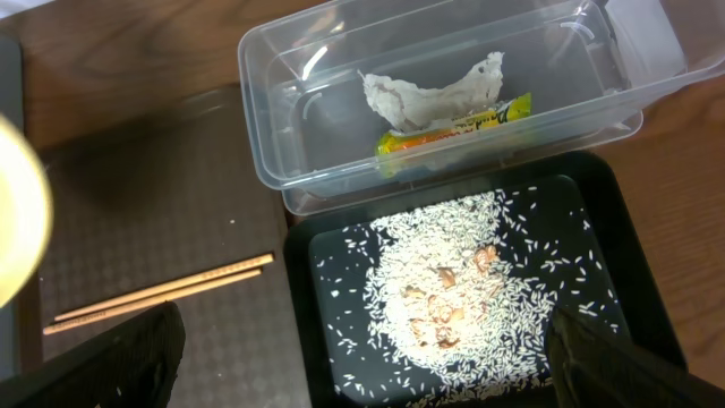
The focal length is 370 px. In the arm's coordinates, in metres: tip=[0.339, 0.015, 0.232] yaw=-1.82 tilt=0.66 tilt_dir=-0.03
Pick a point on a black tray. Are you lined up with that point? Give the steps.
Black tray: pixel (578, 170)
Where the gripper would land, going straight down: (405, 297)
Gap right in the picture ≈ 0.149 m
Gap up in the picture ≈ 0.107 m
Picture right, in the arm's axes = (cos(yaw), sin(yaw)) = (cos(-1.82), sin(-1.82)) = (-0.247, -0.969)
Picture up, in the arm's axes = (-sin(yaw), cos(yaw)) = (0.969, -0.247)
Move = gap right · picture right + gap up · picture up = 0.149 · (-0.247, -0.969) + 0.107 · (0.969, -0.247) = (0.067, -0.171) m
New position = tip + move = (0.339, 0.015) + (0.067, -0.171) = (0.406, -0.156) m
Distance to move = √(0.067² + (-0.171)²) = 0.184 m
Lined up (within 0.02 m)? 0.184 ≥ 0.02, so no
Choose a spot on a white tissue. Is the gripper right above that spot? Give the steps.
White tissue: pixel (409, 105)
Where the gripper would land, going straight down: (405, 297)
Gap right in the picture ≈ 0.009 m
Gap up in the picture ≈ 0.168 m
Picture right, in the arm's axes = (cos(yaw), sin(yaw)) = (cos(-1.82), sin(-1.82)) = (-0.247, -0.969)
Picture up, in the arm's axes = (-sin(yaw), cos(yaw)) = (0.969, -0.247)
Move = gap right · picture right + gap up · picture up = 0.009 · (-0.247, -0.969) + 0.168 · (0.969, -0.247) = (0.161, -0.050) m
New position = tip + move = (0.339, 0.015) + (0.161, -0.050) = (0.500, -0.035) m
Distance to move = √(0.161² + (-0.050)²) = 0.169 m
Lined up (within 0.02 m)? 0.169 ≥ 0.02, so no
